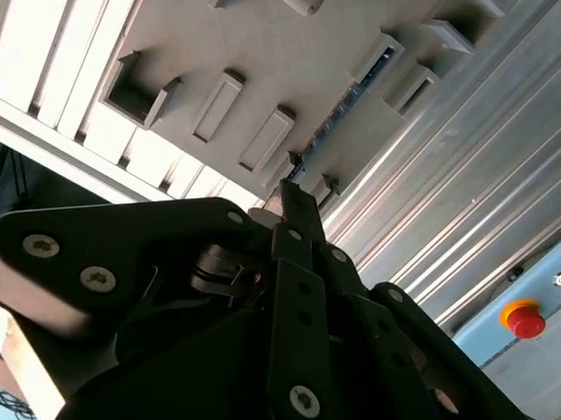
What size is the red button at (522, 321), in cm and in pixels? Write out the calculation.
Physical size ≈ 3.6 cm
Edge pixels: (515, 300), (528, 338)
Size in the image = √((528 - 515)² + (338 - 300)²) = 40 px
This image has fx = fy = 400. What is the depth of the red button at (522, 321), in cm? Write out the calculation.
Depth = focal length × physical size / size in the image = 400 × 3.6 / 40 = 36.0 cm
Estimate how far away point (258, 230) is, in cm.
12.7
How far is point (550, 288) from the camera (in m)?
0.363
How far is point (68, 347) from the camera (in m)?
0.075
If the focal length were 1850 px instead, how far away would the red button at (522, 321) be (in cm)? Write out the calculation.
Depth = focal length × physical size / size in the image = 1850 × 3.6 / 40 = 166.5 cm
